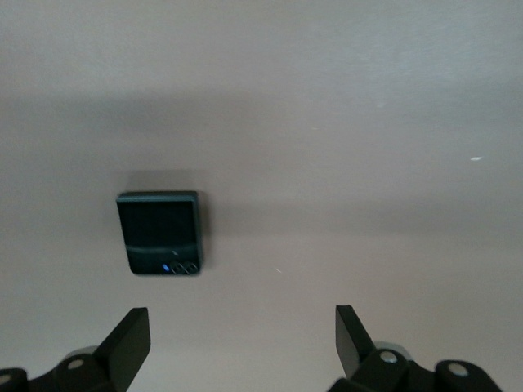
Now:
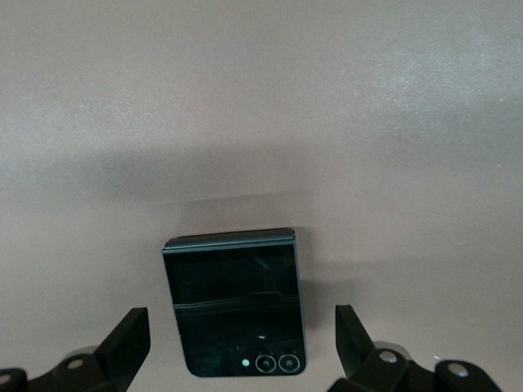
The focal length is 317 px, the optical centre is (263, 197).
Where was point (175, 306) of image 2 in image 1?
[123, 231]
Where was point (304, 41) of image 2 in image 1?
[206, 81]
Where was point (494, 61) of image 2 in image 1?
[313, 105]
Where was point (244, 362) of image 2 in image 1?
[164, 266]
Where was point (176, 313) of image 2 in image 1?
[124, 235]
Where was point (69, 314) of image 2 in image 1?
[56, 235]
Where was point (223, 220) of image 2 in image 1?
[156, 183]
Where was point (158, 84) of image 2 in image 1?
[116, 96]
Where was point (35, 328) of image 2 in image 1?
[32, 243]
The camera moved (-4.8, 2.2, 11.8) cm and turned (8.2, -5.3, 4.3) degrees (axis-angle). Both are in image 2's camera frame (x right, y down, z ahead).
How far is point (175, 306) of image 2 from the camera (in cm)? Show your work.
Same point in image 1: (123, 231)
Lens distortion: small
With the camera's turn undone = (123, 231) rotated by (-8.2, 5.3, -4.3) degrees = (158, 285)
Disparity in y = 285 - 306 = -21 px
Pixels from centre = 285 - 197 = 88 px
Depth = (focal length * move down - pixels from centre * move ahead) / disparity = (317 * 2.2 - 88 * 11.8) / (-21) = (697.4 - 1038.4) / (-21) = -341 / (-21) = 16.2 cm
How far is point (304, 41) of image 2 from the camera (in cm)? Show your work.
Same point in image 1: (206, 81)
Lens distortion: small
With the camera's turn undone = (206, 81) rotated by (-8.2, 5.3, -4.3) degrees = (231, 135)
Disparity in y = 135 - 41 = 94 px
Pixels from centre = 135 - 197 = -62 px
Depth = (focal length * move down - pixels from centre * move ahead) / disparity = (317 * 2.2 - (-62) * 11.8) / 94 = (697.4 - (-731.6)) / 94 = 1429 / 94 = 15.2 cm
